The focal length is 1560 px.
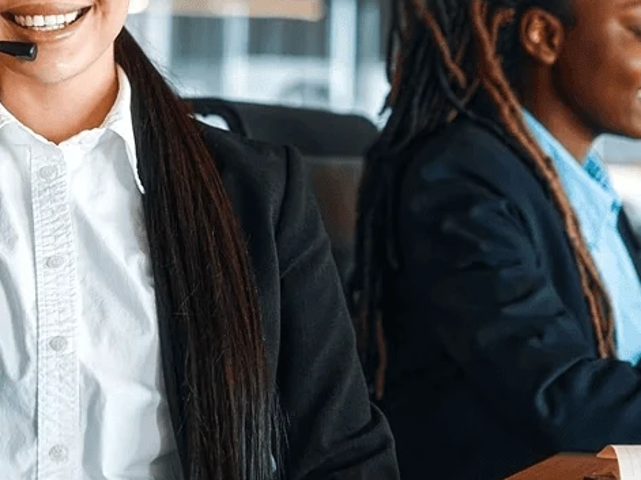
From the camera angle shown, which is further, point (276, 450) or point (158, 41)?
point (158, 41)

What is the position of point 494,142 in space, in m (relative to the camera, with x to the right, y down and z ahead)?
(0.22, -0.12, 1.93)

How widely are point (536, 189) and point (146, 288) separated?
67 centimetres

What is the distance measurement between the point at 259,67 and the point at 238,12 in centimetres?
17

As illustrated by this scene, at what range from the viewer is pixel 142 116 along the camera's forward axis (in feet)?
4.96

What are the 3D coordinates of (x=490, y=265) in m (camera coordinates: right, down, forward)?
(0.20, 0.03, 1.81)

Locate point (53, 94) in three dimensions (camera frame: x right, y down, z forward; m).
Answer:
(-0.25, -0.14, 1.48)

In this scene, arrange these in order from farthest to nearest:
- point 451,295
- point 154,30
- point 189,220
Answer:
1. point 154,30
2. point 451,295
3. point 189,220

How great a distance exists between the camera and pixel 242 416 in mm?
1385

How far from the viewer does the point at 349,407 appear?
1.46 meters

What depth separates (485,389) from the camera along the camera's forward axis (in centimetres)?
180

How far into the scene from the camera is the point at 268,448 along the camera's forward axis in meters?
1.42

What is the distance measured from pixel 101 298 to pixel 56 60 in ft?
0.75

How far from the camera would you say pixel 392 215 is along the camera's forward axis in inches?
79.6

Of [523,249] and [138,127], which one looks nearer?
[138,127]

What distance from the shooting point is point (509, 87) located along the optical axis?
2122 mm

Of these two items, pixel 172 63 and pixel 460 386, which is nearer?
pixel 460 386

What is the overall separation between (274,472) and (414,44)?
93 centimetres

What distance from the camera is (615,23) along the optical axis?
209cm

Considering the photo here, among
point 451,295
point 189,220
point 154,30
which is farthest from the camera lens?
point 154,30

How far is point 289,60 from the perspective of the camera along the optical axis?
14.6 feet

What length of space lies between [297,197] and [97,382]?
28 centimetres

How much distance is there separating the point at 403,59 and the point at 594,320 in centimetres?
48
